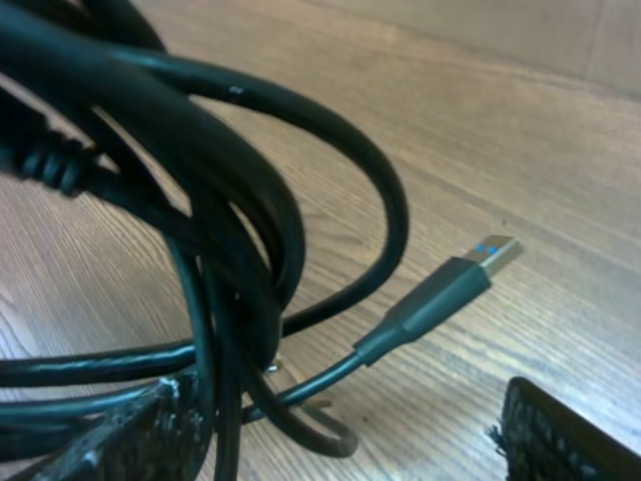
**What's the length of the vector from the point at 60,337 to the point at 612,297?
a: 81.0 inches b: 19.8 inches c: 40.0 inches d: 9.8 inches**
b

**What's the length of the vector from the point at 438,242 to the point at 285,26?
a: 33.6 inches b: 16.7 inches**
b

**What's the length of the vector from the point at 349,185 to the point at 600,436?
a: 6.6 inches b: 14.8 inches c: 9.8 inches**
b

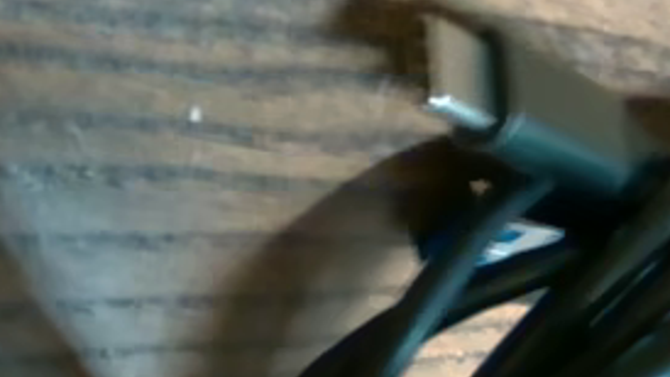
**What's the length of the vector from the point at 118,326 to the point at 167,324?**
0.2 inches

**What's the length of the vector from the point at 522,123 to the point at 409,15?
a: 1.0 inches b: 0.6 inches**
b

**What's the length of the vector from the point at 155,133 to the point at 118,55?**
0.3 inches

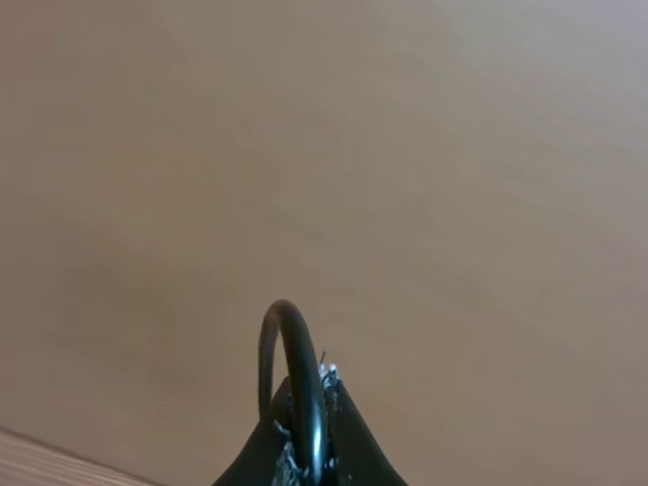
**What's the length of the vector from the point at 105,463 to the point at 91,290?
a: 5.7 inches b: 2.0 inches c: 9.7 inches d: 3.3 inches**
c

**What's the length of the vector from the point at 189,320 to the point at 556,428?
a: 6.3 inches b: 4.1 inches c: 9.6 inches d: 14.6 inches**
d

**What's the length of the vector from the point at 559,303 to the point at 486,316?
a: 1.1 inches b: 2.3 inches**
b

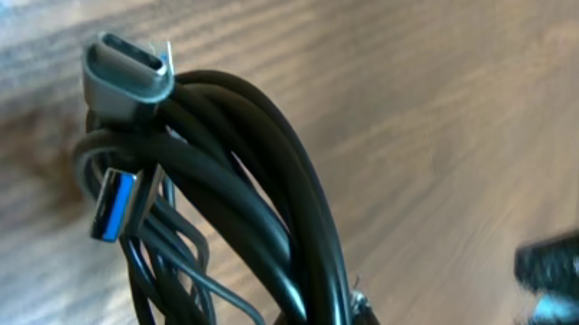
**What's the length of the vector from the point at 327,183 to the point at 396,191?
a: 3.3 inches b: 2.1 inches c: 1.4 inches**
a

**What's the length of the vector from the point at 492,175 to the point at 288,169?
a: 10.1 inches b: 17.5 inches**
b

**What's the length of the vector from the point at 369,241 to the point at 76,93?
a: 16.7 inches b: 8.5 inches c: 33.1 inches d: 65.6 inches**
b

